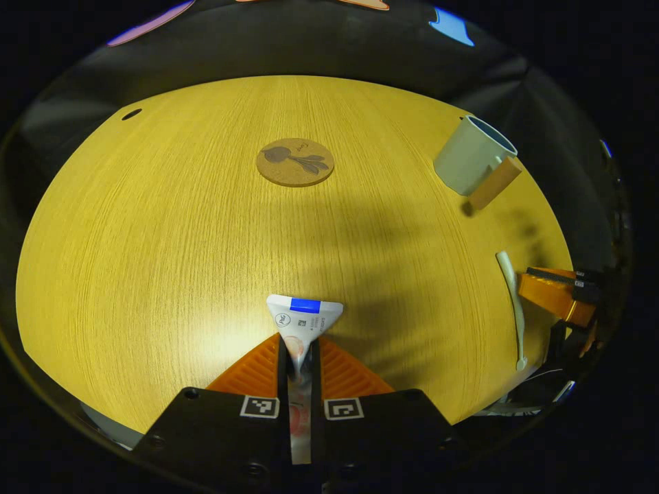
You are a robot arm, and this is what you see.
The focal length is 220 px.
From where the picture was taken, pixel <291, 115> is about 25.0 centimeters away.
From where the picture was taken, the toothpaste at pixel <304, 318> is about 13.0 centimeters away.
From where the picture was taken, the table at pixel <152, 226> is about 15.3 centimeters away.
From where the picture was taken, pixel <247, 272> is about 15.5 centimeters away.
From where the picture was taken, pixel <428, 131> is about 31.0 centimeters away.
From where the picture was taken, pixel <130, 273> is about 13.1 centimeters away.
